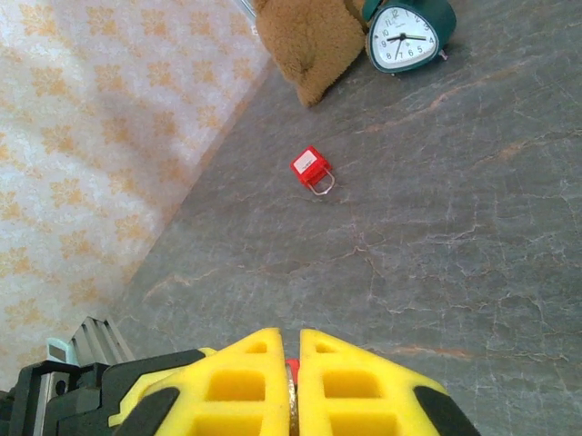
Distance of the surface at (548, 182) from camera < 16 cm?
[A] Yes
[B] No

B

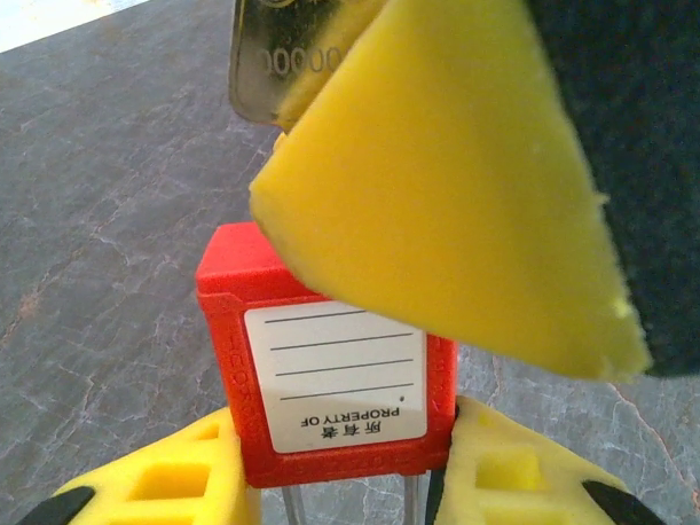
Distance of the surface at (477, 384) from camera < 11 cm?
[A] Yes
[B] No

B

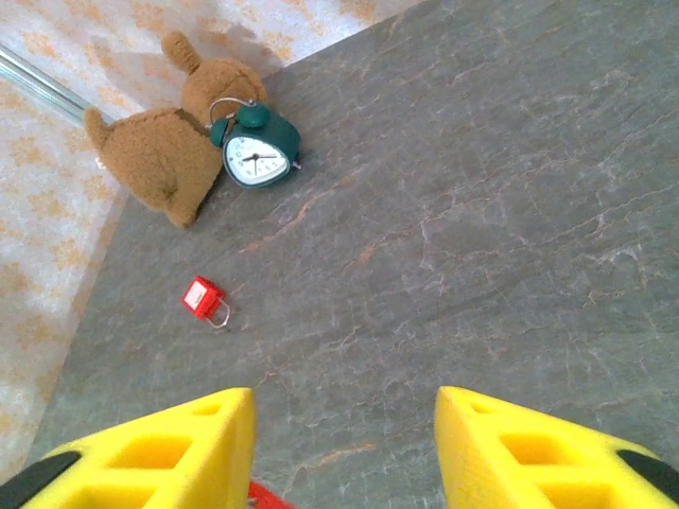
Distance of the surface at (126, 167) from camera < 100 cm?
[A] Yes
[B] No

A

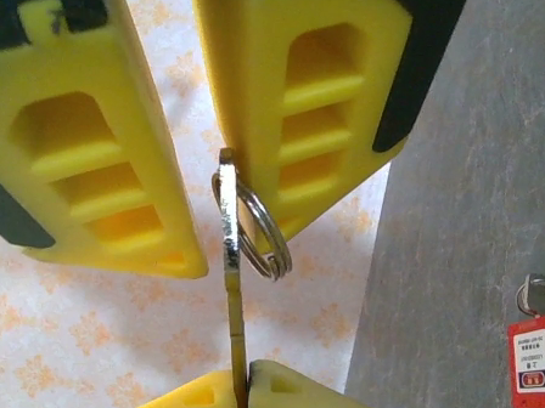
Distance of the surface at (209, 237) from camera < 40 cm?
[A] No
[B] Yes

A

